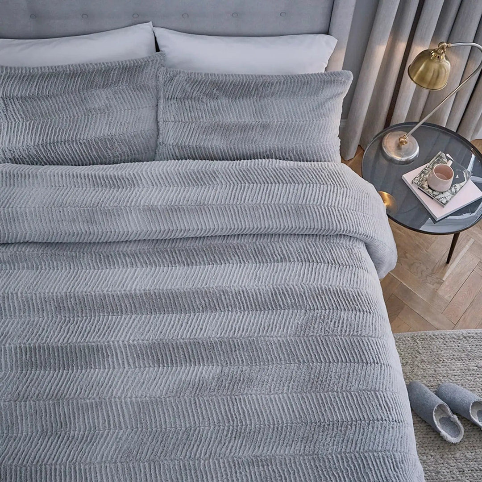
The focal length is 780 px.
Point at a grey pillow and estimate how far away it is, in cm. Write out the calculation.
Pixel: (251, 116)
Opposite edges: (158, 116), (341, 114)
Span in the image = √((341 - 158)² + (116 - 114)²) = 183 px
Physical span ≈ 64.8 cm
Depth = focal length · physical span / span in the image = 780 · 64.8 / 183 = 276.2 cm
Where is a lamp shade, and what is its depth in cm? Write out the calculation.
Pixel: (431, 68)
Opposite edges: (420, 86), (445, 43)
Span in the image = √((445 - 420)² + (86 - 43)²) = 50 px
Physical span ≈ 17.4 cm
Depth = focal length · physical span / span in the image = 780 · 17.4 / 50 = 271.4 cm
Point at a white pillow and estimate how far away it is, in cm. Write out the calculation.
Pixel: (246, 53)
Opposite edges: (159, 48), (330, 54)
Span in the image = √((330 - 159)² + (54 - 48)²) = 171 px
Physical span ≈ 63.9 cm
Depth = focal length · physical span / span in the image = 780 · 63.9 / 171 = 291.5 cm
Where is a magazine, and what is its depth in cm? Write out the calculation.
Pixel: (456, 182)
Opposite edges: (417, 186), (468, 171)
Span in the image = √((468 - 417)² + (186 - 171)²) = 53 px
Physical span ≈ 20.5 cm
Depth = focal length · physical span / span in the image = 780 · 20.5 / 53 = 301.7 cm
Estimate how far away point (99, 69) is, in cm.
274.7
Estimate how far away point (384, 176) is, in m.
3.056
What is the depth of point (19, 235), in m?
2.602
